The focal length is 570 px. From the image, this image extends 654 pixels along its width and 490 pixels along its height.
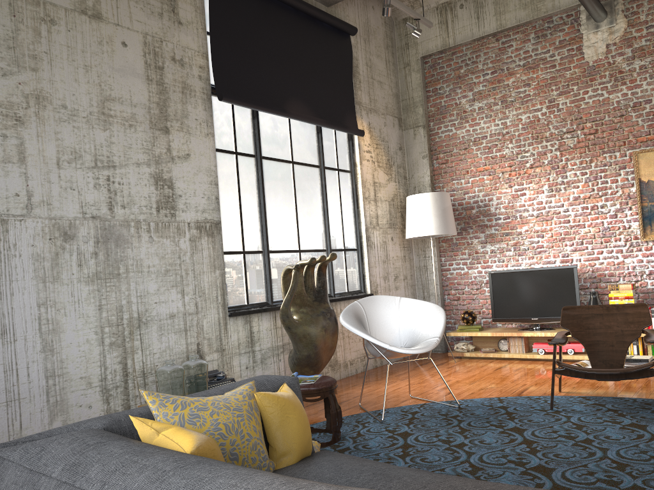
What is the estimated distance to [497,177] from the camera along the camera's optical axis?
25.5ft

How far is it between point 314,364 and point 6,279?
2.81 meters

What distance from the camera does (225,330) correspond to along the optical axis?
545 cm

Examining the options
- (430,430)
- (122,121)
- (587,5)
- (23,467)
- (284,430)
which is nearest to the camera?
(23,467)

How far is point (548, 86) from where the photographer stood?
7315 millimetres

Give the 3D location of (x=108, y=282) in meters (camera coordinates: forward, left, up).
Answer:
(4.53, 1.74, -0.16)

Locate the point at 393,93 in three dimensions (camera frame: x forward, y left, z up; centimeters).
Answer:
(837, -99, 251)

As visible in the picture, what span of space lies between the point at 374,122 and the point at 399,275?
2184 mm

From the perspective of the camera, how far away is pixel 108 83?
183 inches

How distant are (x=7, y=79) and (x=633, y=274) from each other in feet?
22.0

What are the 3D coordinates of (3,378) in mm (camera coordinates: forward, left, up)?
(3854, 2202, -787)

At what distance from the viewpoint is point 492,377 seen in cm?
623

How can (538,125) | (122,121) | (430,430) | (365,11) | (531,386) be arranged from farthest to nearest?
(365,11) > (538,125) > (531,386) > (122,121) > (430,430)

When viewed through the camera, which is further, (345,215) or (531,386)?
(345,215)

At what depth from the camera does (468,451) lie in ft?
12.6

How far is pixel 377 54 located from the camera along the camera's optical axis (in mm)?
8092

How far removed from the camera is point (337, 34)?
286 inches

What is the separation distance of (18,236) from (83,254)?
49 centimetres

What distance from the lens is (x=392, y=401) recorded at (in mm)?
5463

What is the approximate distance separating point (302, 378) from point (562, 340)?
231 cm

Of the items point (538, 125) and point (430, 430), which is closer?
point (430, 430)

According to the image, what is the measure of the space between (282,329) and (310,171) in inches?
78.4
